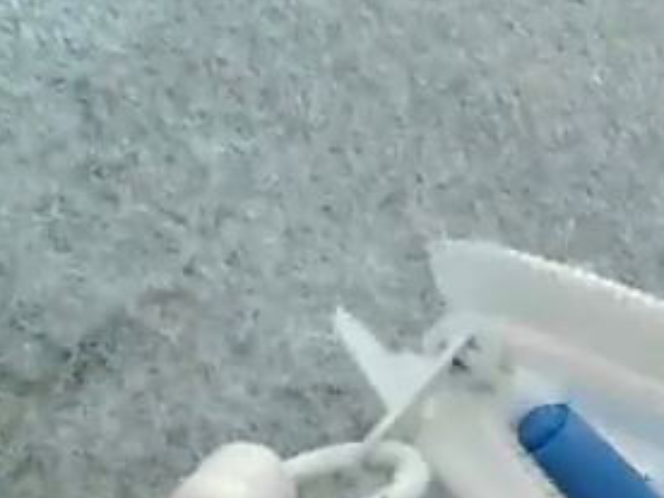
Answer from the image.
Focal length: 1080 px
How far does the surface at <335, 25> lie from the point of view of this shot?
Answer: 36.9 centimeters
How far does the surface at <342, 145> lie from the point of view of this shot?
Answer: 33.7 centimeters
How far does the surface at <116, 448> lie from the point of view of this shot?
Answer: 23.6 centimeters
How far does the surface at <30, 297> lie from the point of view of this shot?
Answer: 24.6 centimeters
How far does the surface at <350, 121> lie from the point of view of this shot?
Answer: 34.5 centimeters
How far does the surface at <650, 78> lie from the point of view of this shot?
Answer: 44.4 centimeters
